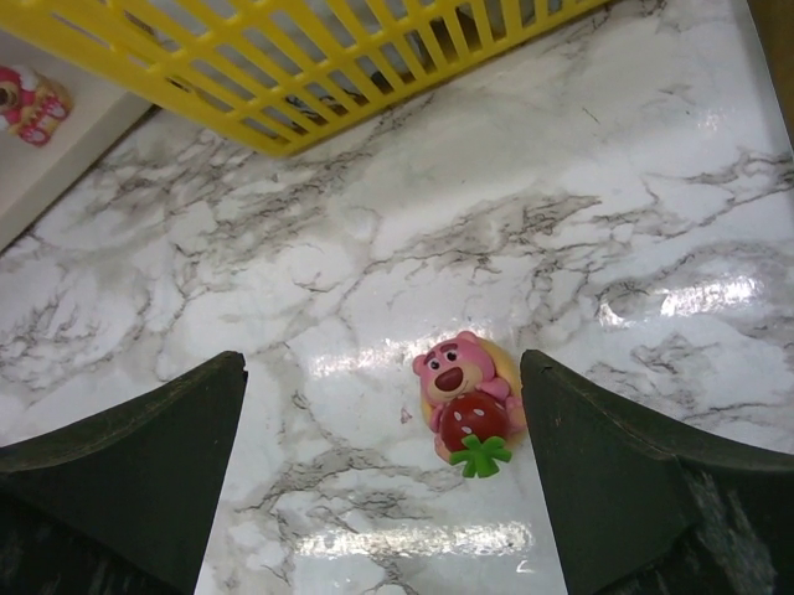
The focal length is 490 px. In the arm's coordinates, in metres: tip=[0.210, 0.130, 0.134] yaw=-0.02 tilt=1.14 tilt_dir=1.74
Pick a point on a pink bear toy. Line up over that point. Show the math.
Pink bear toy: at (465, 403)
Spot straight below the gripper: (458, 380)
Offset right in the picture ≈ 0.006 m
Offset up in the picture ≈ -0.011 m
Picture right, in the arm's axes = (cos(yaw), sin(yaw)) = (cos(-0.02), sin(-0.02)) = (1.000, -0.020)
Picture up, in the arm's axes = (-sin(yaw), cos(yaw)) = (0.020, 1.000)
Move = offset right × picture right + offset up × picture up = 0.006 × (1.000, -0.020) + (-0.011) × (0.020, 1.000) = (0.006, -0.011) m
Goal = tip + move = (0.210, 0.130) + (0.006, -0.011) = (0.216, 0.119) m
Length of the move = √(0.006² + (-0.011)²) = 0.013 m
Lined up to begin with (within 0.02 m)? 0.013 < 0.02, so yes
